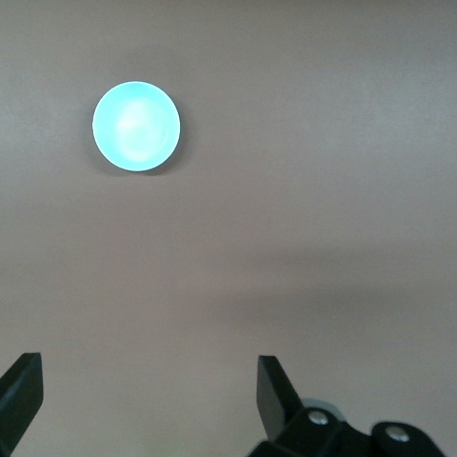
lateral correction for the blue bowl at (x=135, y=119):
left
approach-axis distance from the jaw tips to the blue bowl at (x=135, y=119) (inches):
15.8
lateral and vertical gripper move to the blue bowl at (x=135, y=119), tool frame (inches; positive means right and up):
(-1.9, 7.0)
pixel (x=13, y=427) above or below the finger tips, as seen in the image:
below
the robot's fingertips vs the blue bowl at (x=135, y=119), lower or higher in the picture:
lower
